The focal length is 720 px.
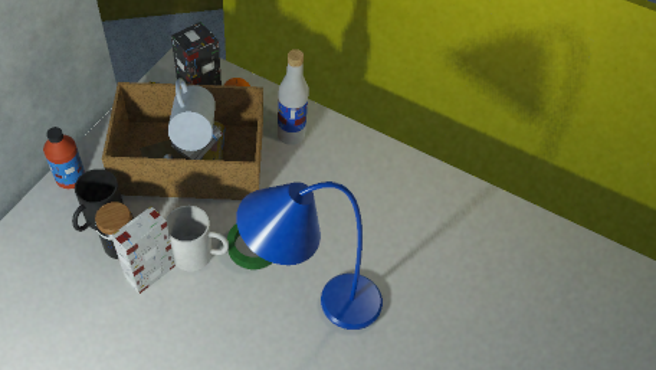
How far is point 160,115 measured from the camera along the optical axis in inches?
60.59

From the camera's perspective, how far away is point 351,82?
182.5cm

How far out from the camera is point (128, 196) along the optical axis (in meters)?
1.44

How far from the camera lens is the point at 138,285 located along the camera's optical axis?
1.29m

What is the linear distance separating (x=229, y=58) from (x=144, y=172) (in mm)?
707

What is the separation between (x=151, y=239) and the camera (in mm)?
1227

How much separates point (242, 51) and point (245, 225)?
38.85 inches

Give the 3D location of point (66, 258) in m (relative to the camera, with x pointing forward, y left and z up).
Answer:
(1.347, 0.506, -0.141)

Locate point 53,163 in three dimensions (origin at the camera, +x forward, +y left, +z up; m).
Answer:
(1.373, 0.538, 0.044)

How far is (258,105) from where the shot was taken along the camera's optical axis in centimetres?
151.8

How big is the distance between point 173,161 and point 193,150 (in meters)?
0.05

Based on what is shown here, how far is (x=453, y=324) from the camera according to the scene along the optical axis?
4.378 ft

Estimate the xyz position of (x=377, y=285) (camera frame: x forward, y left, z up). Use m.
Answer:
(1.369, -0.092, -0.190)

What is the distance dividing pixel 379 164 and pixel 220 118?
35.2 centimetres

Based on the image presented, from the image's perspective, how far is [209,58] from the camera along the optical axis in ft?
4.79

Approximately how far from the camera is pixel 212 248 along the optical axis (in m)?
1.35
